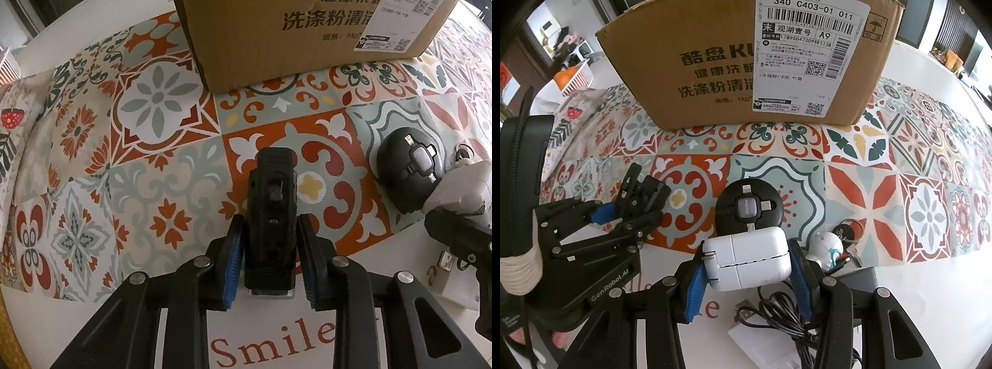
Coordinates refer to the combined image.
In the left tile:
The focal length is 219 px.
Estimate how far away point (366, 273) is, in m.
0.068
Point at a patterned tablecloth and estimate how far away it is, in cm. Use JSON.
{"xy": [156, 152], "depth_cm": 14.0}
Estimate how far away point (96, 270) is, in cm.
10.9
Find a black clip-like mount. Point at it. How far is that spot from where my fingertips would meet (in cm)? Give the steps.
Where the fingertips would meet: at (269, 222), depth ≈ 13.1 cm
Black clip-like mount: at (272, 205), depth ≈ 8.7 cm
Forward = object depth - fingertip depth = 8.7 - 13.1 = -4.4 cm
Right of the fingertips ≈ 0.1 cm
Down from the fingertips ≈ -1.9 cm
Distance = √(forward² + right² + down²) = √((-4.4)² + 0.1² + (-1.9)²) = 4.8 cm
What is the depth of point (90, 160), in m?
0.135
